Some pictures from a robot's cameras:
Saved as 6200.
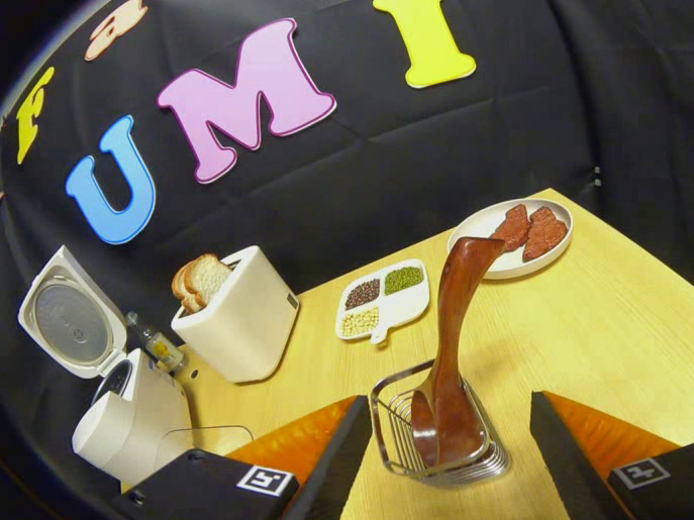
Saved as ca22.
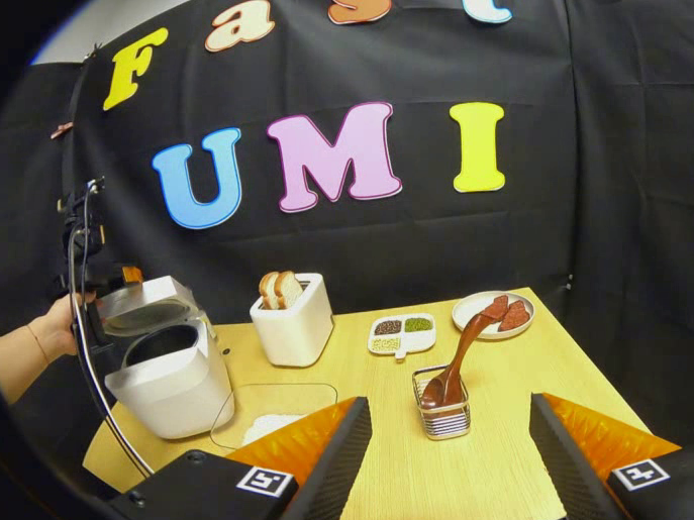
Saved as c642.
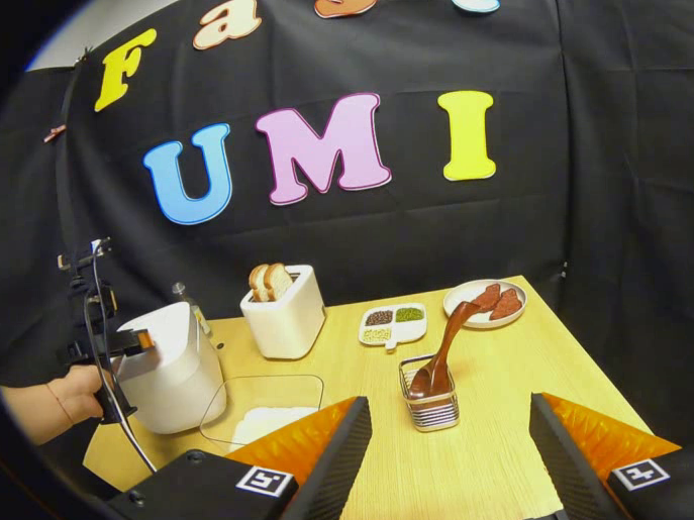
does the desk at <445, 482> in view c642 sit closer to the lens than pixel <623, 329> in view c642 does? yes
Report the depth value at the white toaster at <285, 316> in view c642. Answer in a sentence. The camera sees the white toaster at <285, 316> in view c642 at a depth of 69.3 cm.
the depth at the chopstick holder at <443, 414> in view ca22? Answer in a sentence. The camera sees the chopstick holder at <443, 414> in view ca22 at a depth of 41.3 cm.
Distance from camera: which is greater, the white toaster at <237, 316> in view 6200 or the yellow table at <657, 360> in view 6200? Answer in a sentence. Given the white toaster at <237, 316> in view 6200 and the yellow table at <657, 360> in view 6200, the farther one from the lens is the white toaster.
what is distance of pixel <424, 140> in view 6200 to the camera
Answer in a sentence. The distance between the lens and pixel <424, 140> in view 6200 is 63.6 cm.
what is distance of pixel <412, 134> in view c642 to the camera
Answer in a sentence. The depth of pixel <412, 134> in view c642 is 84.1 cm.
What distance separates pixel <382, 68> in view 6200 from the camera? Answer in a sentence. Looking through the camera, pixel <382, 68> in view 6200 is about 56.3 cm away.
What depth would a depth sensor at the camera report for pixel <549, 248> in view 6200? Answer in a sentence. By my estimate, pixel <549, 248> in view 6200 is 37.5 cm from the camera.
